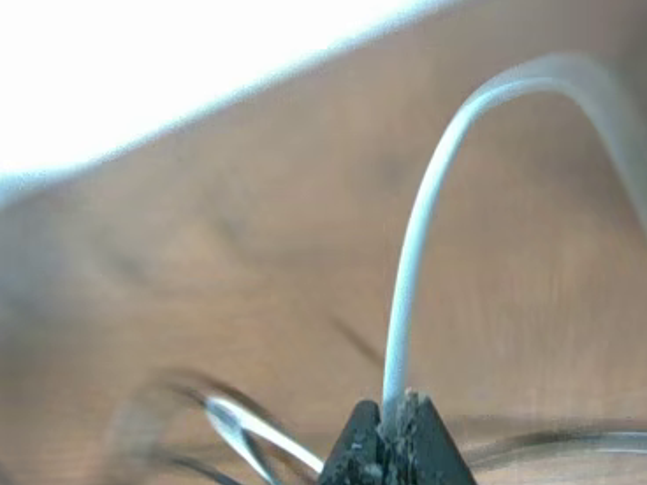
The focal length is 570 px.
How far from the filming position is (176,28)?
35.2 cm

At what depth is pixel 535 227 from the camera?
26.0 centimetres

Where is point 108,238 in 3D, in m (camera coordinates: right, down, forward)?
(-0.149, -0.003, 0.414)

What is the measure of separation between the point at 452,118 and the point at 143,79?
0.216m

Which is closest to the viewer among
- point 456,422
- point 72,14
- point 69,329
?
point 456,422

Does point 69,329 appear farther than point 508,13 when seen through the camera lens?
Yes

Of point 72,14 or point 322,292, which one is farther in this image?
point 72,14

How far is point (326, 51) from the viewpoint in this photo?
0.353 meters

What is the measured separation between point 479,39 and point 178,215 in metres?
0.216

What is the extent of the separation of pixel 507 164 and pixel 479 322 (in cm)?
7.9

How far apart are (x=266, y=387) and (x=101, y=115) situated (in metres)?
0.240

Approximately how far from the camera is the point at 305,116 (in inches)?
13.73

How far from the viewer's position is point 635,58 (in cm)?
25.4

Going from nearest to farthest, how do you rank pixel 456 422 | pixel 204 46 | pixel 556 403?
pixel 556 403 → pixel 456 422 → pixel 204 46

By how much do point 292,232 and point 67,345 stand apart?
7.55 inches

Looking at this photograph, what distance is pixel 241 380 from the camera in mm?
326

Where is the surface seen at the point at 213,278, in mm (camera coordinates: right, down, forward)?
(-66, 22, 355)

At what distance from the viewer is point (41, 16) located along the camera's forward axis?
338 mm

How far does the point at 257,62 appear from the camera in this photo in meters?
0.382

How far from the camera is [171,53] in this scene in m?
0.373

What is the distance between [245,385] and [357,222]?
0.111 metres

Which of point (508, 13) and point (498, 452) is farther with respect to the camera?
point (508, 13)

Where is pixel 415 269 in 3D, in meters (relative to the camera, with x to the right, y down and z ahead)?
(0.047, 0.014, 0.287)
